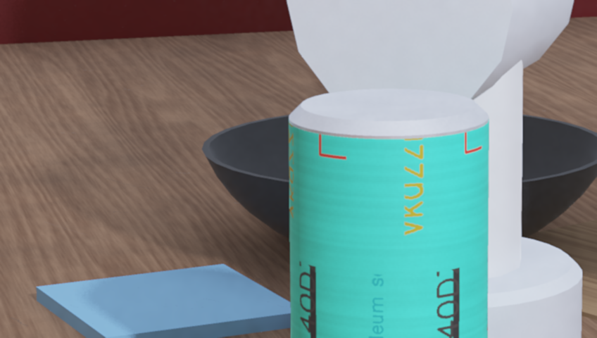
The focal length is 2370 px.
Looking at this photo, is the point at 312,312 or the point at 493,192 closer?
the point at 312,312

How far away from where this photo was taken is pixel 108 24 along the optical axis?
170.1 centimetres

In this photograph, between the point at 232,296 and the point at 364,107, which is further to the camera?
the point at 232,296

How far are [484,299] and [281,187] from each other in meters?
0.246

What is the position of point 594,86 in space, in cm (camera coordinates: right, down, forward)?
(18.7, -5.2, 150.0)

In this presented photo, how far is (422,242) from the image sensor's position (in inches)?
29.90

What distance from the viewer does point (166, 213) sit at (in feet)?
3.831

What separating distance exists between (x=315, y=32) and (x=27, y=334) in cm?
18.4

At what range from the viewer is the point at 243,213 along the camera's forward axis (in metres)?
1.165

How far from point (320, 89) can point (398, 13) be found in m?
0.635

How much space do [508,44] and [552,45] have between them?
31.84 inches

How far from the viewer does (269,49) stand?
65.06 inches

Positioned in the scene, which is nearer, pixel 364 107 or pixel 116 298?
pixel 364 107

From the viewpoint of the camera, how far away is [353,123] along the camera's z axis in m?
0.756

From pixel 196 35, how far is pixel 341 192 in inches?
38.10

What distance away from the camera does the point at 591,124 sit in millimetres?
1376

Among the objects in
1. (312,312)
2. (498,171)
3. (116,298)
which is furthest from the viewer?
(116,298)

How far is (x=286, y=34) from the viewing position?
1.717 metres

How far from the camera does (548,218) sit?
41.18 inches

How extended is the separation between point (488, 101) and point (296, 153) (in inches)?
5.38

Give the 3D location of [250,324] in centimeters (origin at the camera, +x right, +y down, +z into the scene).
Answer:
(-1.9, 6.3, 95.7)

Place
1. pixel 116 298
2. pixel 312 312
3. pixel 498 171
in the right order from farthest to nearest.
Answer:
pixel 116 298 → pixel 498 171 → pixel 312 312

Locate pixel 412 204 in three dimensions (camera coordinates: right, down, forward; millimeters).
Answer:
(36, 11, 756)
